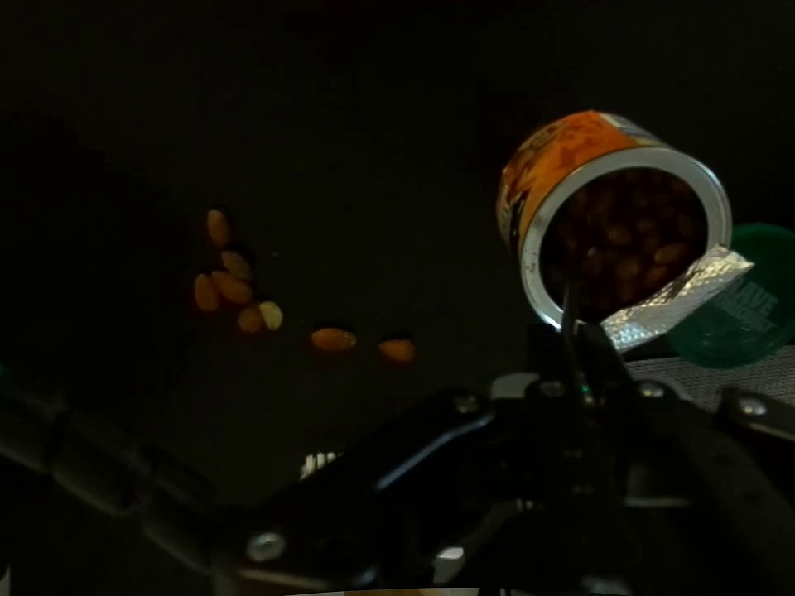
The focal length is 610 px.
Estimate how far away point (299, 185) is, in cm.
27.6
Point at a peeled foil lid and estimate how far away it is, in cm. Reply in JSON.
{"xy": [643, 321], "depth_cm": 20.2}
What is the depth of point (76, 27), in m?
0.237
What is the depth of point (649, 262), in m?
0.206
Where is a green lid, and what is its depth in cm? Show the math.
Position in the image: (745, 324)
Endpoints: (712, 367), (794, 234)
Span in pixels = sqrt((794 - 712)^2 + (367 - 234)^2) = 156 px
Real span ≈ 8.4 cm
Distance = focal length * real span / span in pixels = 610 * 8.4 / 156 = 32.8 cm
